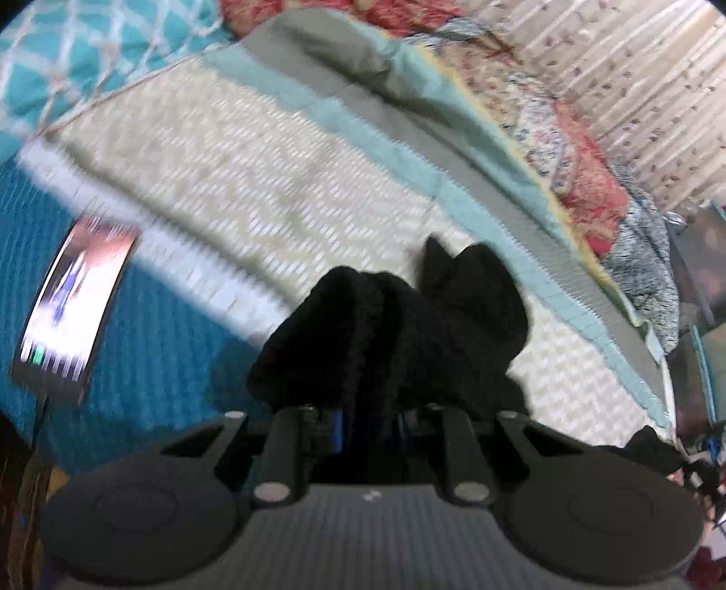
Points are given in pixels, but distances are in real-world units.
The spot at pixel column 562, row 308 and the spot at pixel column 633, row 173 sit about 1140 mm from each other.
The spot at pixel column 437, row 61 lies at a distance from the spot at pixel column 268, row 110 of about 374 mm.
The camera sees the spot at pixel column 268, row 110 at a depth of 384 mm.
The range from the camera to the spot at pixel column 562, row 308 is 535 mm.
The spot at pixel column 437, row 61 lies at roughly 522 mm from the camera.
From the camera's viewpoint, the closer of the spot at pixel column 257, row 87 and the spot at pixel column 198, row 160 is the spot at pixel column 198, row 160.
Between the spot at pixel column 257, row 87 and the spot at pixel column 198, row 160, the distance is 199 mm.
